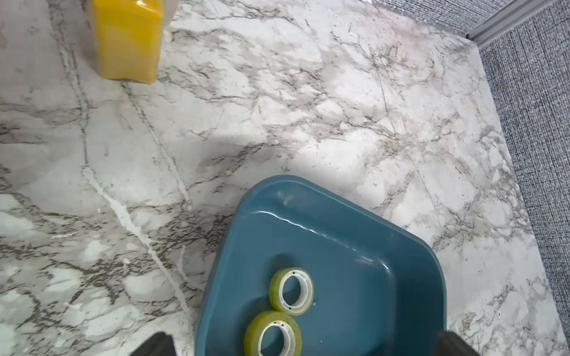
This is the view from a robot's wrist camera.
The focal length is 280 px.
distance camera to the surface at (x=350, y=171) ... 13.6 in
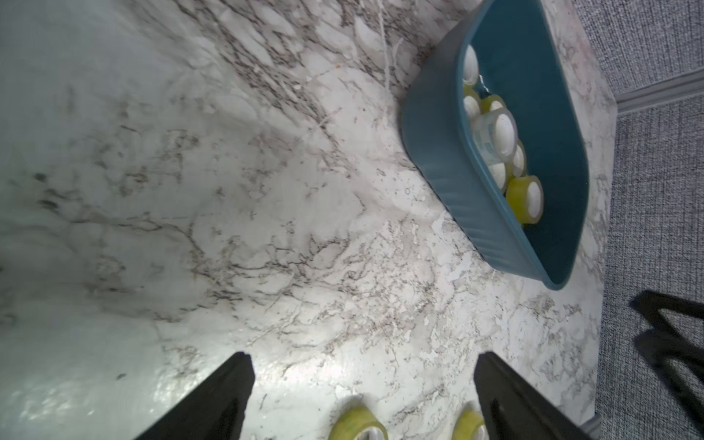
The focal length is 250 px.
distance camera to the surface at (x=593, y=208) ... 20.0 in
